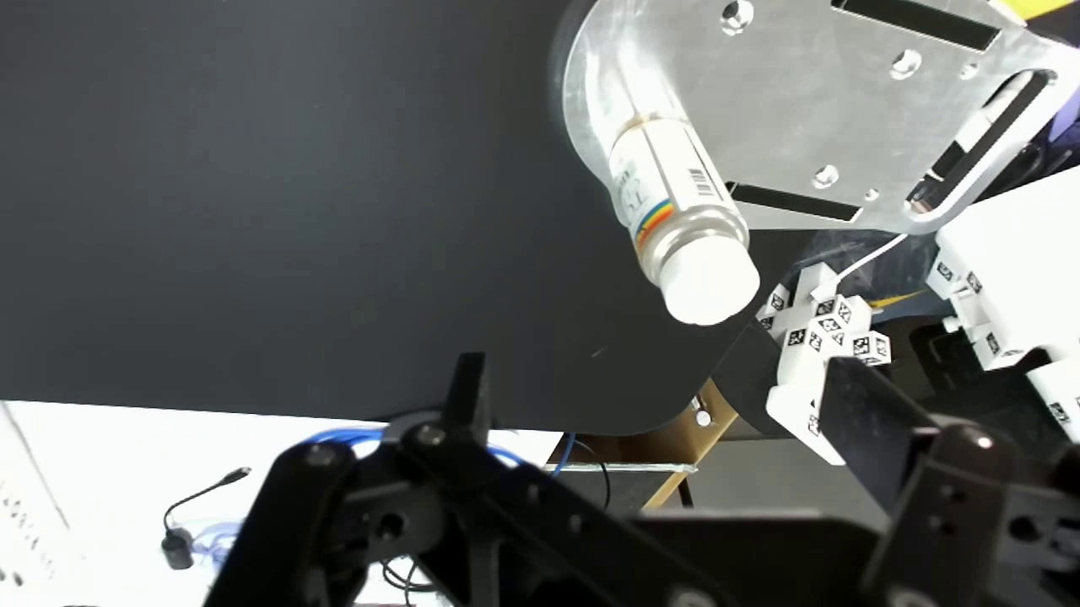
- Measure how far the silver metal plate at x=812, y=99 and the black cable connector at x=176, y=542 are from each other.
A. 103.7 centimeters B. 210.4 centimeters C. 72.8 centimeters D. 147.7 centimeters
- C
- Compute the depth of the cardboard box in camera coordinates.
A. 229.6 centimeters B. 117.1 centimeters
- B
